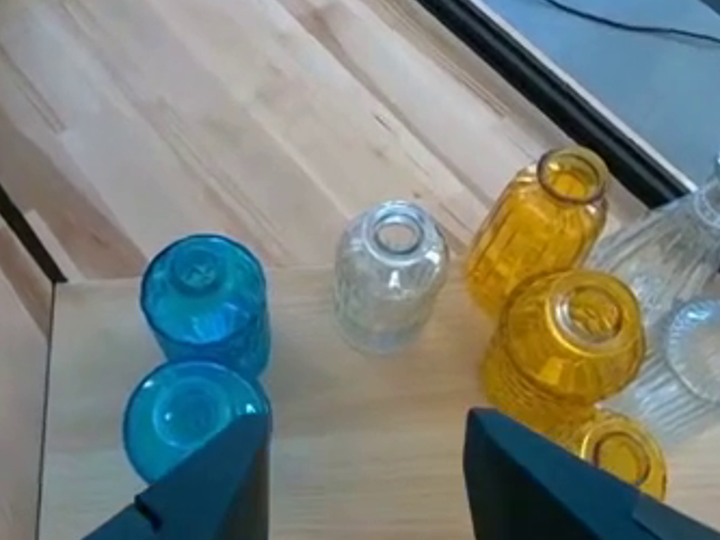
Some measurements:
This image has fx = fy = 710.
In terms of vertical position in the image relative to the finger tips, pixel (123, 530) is further down.
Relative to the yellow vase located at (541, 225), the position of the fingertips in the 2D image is lower.
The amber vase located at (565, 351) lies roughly 24.6 cm from the fingertips.
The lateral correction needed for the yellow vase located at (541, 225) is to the right.
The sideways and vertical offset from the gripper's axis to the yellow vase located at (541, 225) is 11.1 cm to the right and 2.6 cm down.
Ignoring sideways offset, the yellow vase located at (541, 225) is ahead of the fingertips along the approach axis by 26.3 cm.
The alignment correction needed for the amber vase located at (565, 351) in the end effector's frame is 11.1 cm to the right and 7.3 cm down.
